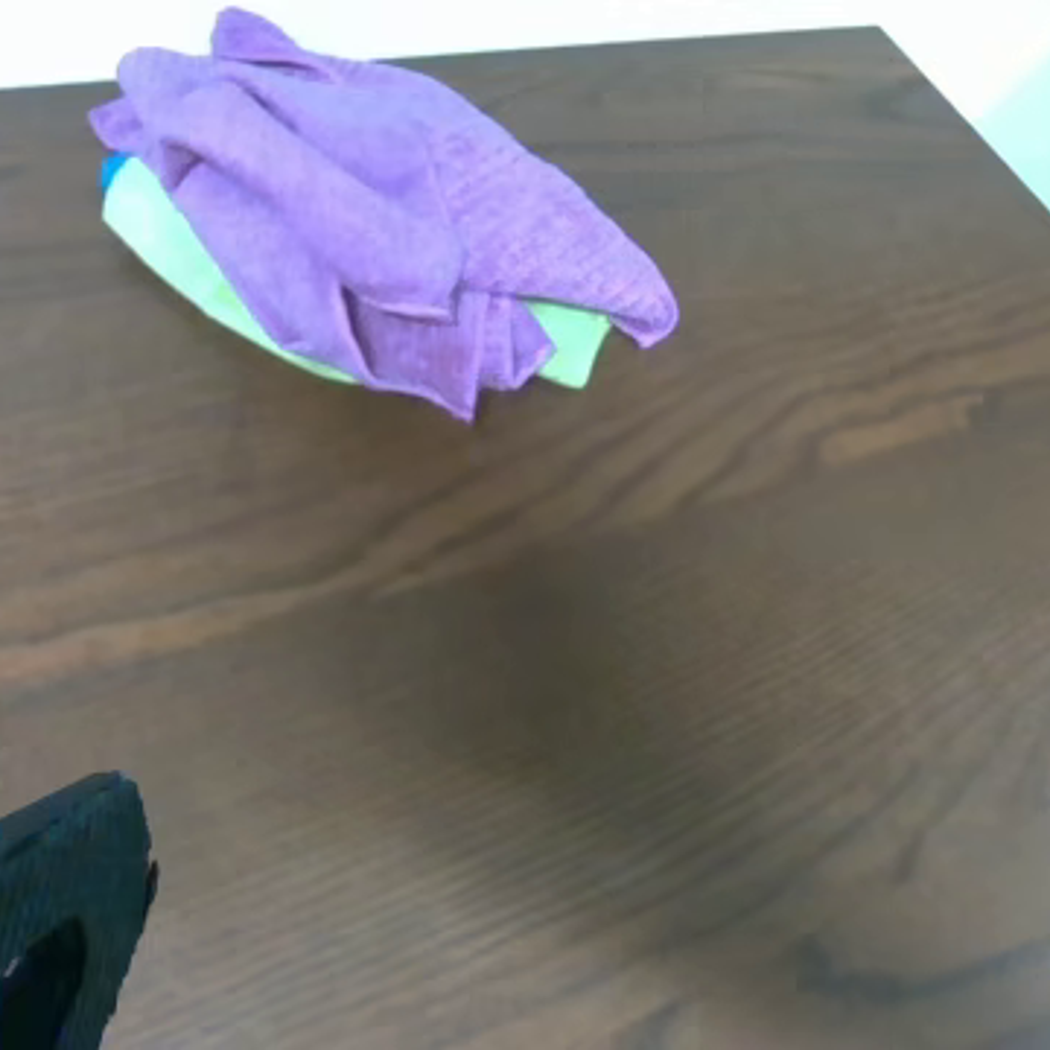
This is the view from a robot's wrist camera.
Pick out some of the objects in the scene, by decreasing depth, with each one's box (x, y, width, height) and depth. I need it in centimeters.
1. light green cloth: [102, 160, 508, 228], 43.1 cm
2. purple cloth: [90, 9, 587, 411], 36.9 cm

